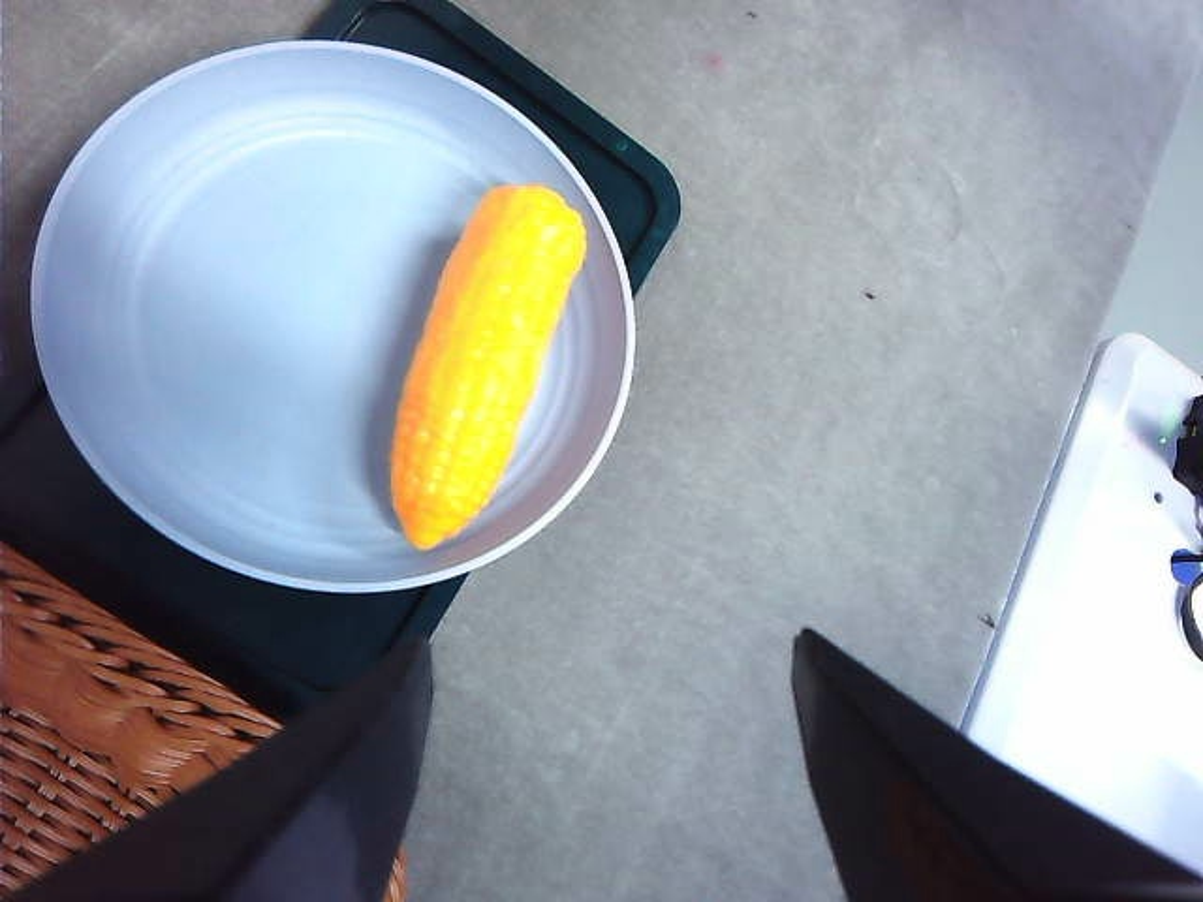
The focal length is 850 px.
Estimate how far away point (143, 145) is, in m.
0.306
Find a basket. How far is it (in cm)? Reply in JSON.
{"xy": [93, 733], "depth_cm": 25.7}
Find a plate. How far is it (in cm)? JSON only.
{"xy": [228, 282], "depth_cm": 31.8}
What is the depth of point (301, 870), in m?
0.082
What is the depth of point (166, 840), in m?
0.073
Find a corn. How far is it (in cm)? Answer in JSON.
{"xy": [485, 356], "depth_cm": 29.6}
